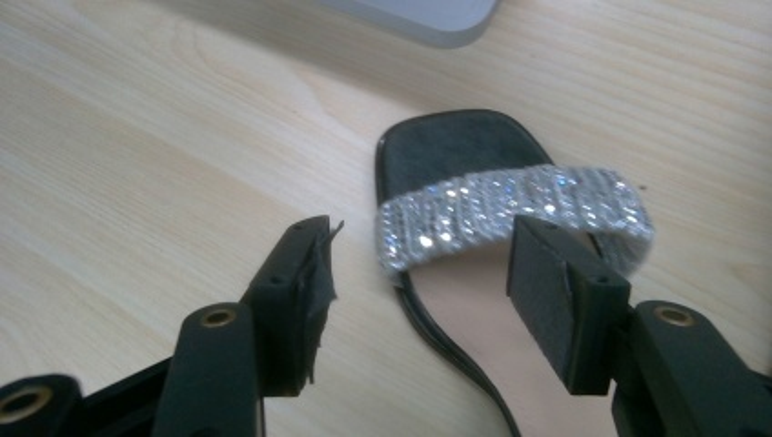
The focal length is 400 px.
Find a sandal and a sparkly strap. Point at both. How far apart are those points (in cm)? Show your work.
Sandal: pixel (492, 182), depth ≈ 14.3 cm
Sparkly strap: pixel (454, 215), depth ≈ 14.1 cm
Difference across the image ≈ 1.8 cm
Depth difference = 14.3 - 14.1 = 0.2 cm
Total distance = √(difference across the image² + depth difference²) = √(1.8² + 0.2²) = 1.8 cm
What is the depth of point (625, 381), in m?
0.07
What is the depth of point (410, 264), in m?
0.15
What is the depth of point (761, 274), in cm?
16.5
